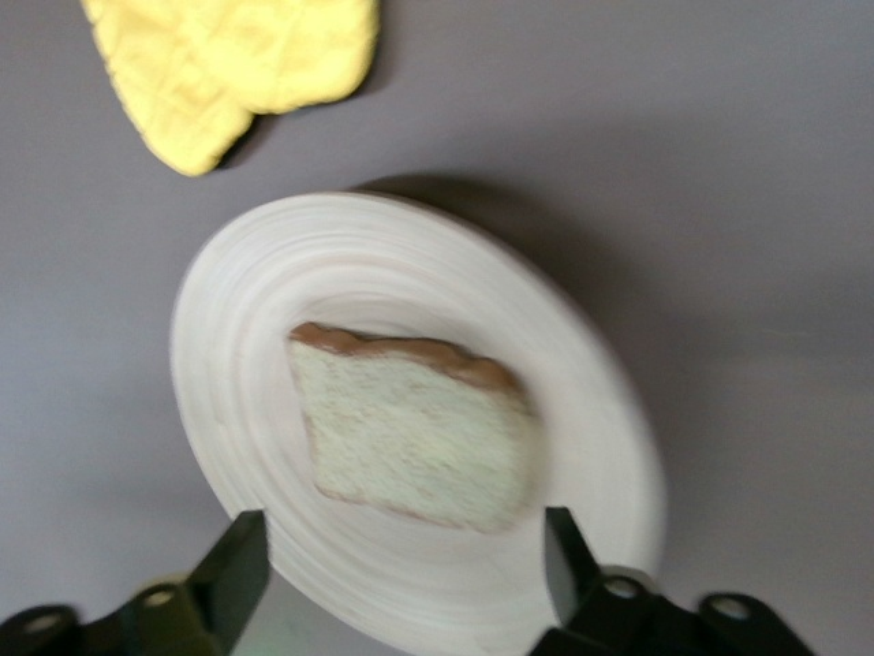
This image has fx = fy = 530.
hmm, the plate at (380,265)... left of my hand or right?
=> Left
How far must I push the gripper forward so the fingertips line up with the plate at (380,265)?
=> Around 0.117 meters
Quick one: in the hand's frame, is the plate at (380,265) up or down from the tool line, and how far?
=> Up by 0.080 meters
